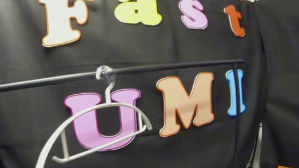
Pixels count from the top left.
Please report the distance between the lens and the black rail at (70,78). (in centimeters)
The camera is 33.8 cm from the black rail at (70,78).

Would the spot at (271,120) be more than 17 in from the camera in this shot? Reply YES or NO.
YES

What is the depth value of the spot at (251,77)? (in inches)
The camera is 34.5 in from the spot at (251,77).

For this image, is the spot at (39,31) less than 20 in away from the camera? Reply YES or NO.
NO

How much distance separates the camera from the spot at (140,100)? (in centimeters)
I'd estimate 76.0 cm.

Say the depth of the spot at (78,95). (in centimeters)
About 67.5 cm.

